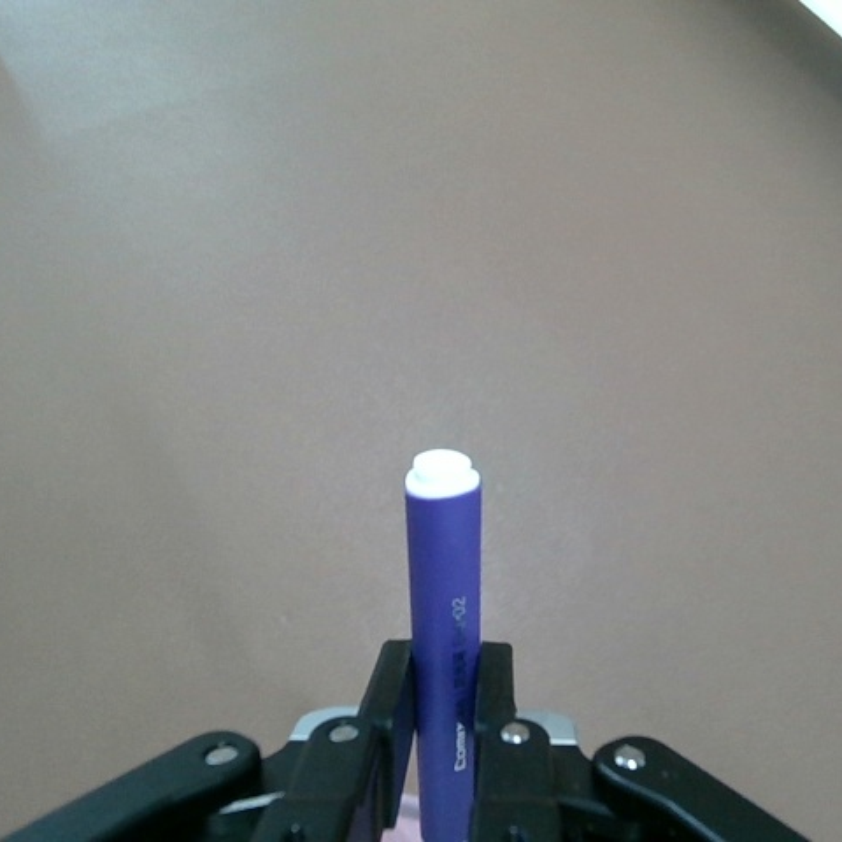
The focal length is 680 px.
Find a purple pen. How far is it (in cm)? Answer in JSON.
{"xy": [441, 483], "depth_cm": 13.4}
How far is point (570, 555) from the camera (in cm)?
32.3
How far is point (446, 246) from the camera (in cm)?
39.5
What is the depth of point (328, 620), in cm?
29.6
